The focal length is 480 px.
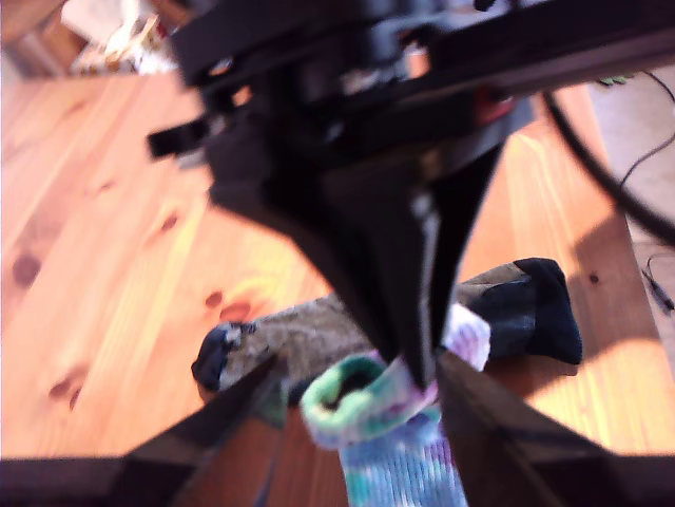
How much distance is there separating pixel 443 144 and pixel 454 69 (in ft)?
0.053

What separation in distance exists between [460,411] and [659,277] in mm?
1367

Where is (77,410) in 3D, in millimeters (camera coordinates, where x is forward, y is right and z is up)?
(354, -200, -109)

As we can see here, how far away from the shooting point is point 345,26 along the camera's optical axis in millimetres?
94

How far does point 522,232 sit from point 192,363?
27.6cm

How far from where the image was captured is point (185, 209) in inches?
18.26

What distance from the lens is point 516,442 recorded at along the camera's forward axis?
8.3 centimetres

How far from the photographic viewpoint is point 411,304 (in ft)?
0.420

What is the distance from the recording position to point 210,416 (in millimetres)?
94

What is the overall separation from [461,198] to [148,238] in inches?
14.95

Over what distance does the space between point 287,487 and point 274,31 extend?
10.97 inches

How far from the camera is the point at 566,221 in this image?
15.48 inches

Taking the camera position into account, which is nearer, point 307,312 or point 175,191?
point 307,312

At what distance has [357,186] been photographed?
0.108 metres

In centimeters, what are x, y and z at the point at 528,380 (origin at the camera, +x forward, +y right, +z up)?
(32.1, 12.0, -7.9)

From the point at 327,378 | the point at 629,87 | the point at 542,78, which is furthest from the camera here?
the point at 629,87

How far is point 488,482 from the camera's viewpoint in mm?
94

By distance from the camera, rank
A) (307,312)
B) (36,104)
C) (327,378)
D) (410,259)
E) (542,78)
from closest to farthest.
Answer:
(542,78) → (410,259) → (327,378) → (307,312) → (36,104)

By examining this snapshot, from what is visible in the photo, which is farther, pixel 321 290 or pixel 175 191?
pixel 175 191

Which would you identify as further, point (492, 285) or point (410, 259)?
point (492, 285)

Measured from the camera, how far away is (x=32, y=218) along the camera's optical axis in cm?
49.0

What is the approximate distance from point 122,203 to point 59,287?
10.3cm

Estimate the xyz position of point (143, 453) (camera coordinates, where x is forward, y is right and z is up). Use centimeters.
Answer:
(8.2, -3.5, -3.3)
